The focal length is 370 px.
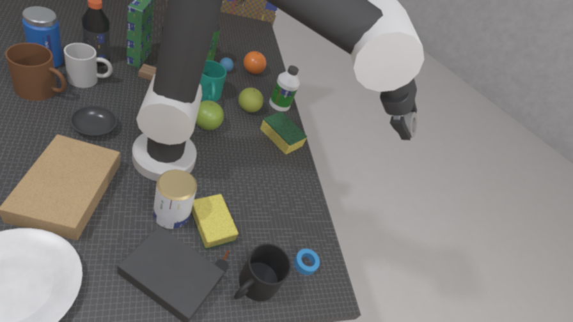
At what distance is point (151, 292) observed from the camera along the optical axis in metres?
0.645

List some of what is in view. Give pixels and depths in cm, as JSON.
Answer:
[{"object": "mug", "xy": [83, 68], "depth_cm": 89.7}, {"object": "key", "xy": [222, 262], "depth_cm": 74.7}, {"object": "ball", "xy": [227, 64], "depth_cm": 113.7}]

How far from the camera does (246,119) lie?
3.463 ft

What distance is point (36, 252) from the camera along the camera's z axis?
0.647 metres

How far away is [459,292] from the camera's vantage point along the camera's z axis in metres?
1.852

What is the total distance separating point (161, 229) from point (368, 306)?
1.207 meters

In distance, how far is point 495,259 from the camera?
2.086 meters

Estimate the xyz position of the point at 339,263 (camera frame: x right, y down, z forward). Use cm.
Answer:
(11.9, 23.1, 83.9)

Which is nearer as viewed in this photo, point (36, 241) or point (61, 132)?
point (36, 241)

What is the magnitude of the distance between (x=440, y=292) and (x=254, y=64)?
4.676 ft

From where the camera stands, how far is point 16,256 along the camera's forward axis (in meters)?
0.635

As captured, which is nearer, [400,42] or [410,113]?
[400,42]

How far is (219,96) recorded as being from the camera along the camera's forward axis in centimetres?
106.2

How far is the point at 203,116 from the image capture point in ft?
3.041

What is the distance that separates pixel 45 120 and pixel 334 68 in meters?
2.327

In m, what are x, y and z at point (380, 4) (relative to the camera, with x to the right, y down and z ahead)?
(0.150, -0.251, 0.595)

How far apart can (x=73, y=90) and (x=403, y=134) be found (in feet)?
2.591

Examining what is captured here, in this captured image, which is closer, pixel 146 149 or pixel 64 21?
pixel 146 149
